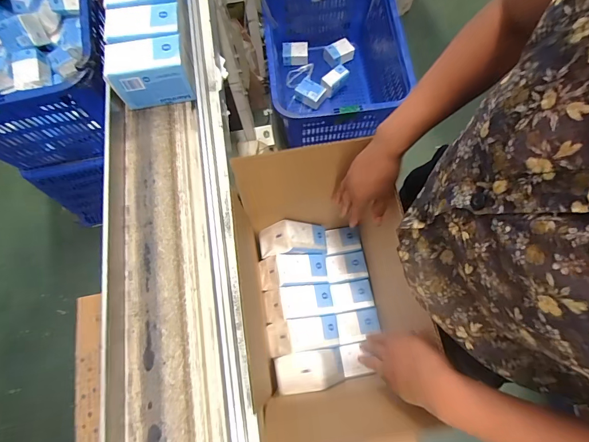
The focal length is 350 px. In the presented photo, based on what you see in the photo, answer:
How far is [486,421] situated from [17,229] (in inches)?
70.56

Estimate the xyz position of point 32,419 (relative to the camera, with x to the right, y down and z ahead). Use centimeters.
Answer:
(-100.1, 75.9, 133.4)

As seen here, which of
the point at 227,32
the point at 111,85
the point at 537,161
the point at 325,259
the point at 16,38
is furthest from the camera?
the point at 16,38

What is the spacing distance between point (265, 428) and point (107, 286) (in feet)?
0.999

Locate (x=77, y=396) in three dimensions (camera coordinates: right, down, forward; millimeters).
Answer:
(-487, 394, 783)

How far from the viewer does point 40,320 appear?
4.619 feet

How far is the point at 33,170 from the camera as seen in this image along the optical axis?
1.168 meters

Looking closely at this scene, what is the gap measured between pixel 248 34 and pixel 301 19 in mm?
445

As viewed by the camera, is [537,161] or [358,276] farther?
[358,276]

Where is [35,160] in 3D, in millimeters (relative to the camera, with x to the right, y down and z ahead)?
(-839, -197, 1128)

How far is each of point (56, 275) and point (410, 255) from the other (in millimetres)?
1574

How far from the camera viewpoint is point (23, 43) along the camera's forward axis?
112.6 cm

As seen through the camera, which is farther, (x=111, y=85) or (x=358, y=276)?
(x=358, y=276)

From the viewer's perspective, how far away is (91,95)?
0.912 meters

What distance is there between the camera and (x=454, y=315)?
1.244ft

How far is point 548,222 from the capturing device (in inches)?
8.88

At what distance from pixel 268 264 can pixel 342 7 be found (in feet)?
4.806

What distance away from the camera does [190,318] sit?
1.646 feet

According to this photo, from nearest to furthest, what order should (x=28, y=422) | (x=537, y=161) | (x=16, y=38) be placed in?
(x=537, y=161)
(x=16, y=38)
(x=28, y=422)

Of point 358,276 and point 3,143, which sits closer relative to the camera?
point 358,276

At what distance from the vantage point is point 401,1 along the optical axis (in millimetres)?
1842

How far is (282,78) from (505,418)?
5.516 ft

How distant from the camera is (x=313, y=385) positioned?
24.10 inches
